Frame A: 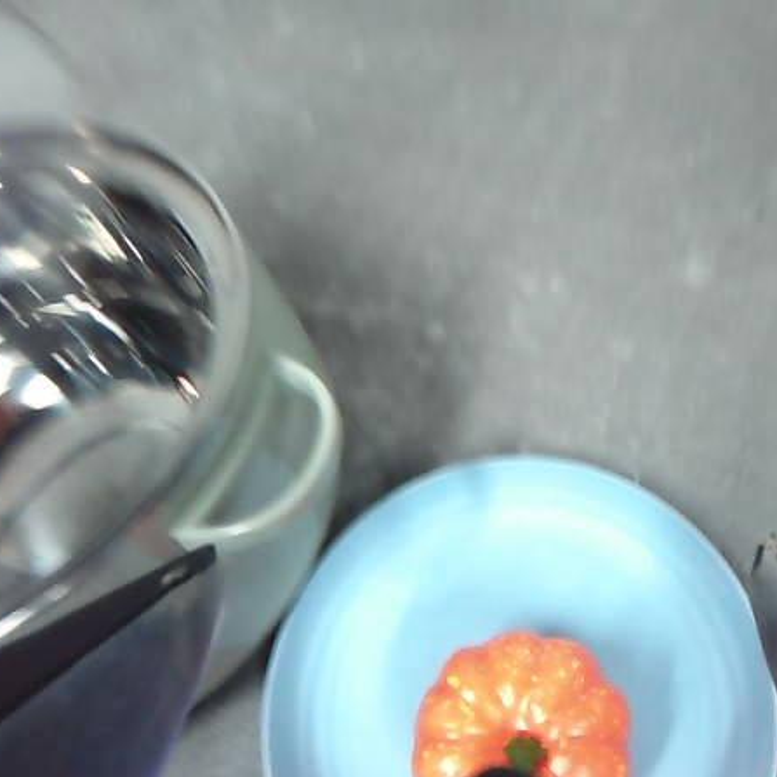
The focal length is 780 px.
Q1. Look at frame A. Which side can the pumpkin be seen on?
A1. right

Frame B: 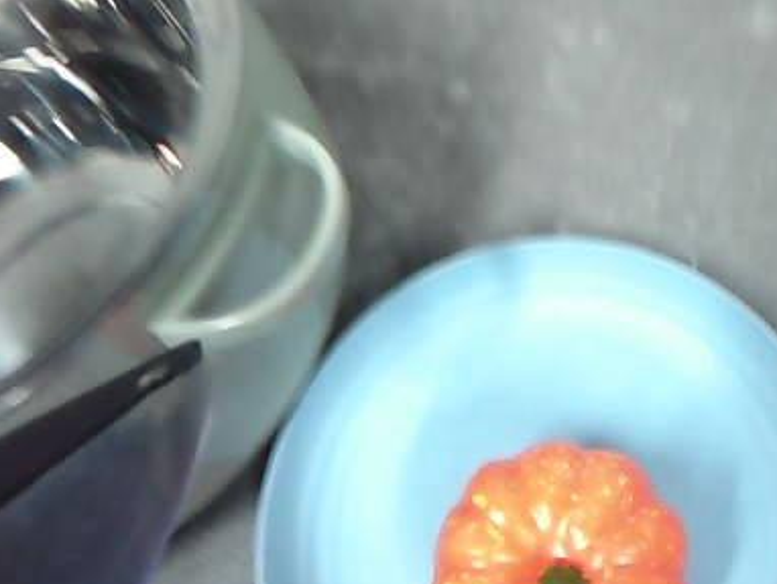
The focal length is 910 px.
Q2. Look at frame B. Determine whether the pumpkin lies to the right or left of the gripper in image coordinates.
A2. right

